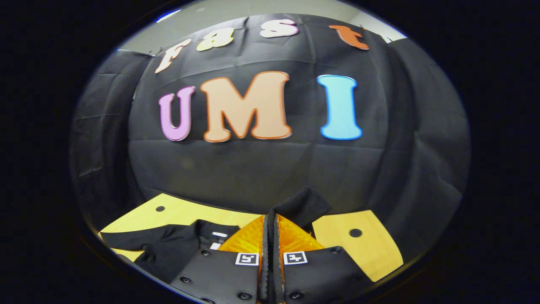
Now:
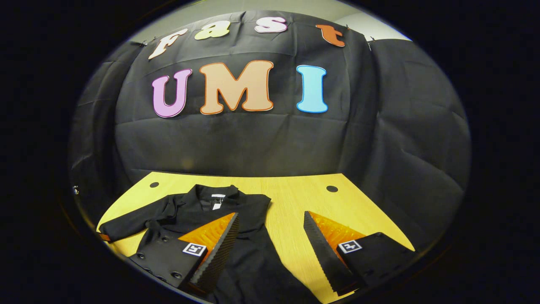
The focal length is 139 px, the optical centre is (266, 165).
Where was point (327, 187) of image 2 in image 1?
[350, 231]
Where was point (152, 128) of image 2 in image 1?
[162, 150]
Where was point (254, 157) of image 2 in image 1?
[268, 193]
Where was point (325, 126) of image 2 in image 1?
[358, 158]
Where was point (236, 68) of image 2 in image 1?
[243, 83]
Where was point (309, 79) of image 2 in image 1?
[336, 93]
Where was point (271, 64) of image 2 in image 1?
[284, 75]
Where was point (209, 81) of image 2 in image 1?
[211, 101]
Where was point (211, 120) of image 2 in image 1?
[218, 149]
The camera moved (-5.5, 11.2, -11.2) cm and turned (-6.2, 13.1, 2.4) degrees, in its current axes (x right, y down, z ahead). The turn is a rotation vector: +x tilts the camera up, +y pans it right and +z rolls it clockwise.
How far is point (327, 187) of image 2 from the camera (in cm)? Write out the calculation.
Match in image 1: (350, 231)
Lens distortion: too large to triangulate
Depth by eye ≈ 55.3 cm
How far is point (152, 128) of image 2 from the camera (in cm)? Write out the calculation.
Match in image 1: (162, 150)
Lens distortion: too large to triangulate
Depth by eye ≈ 53.9 cm
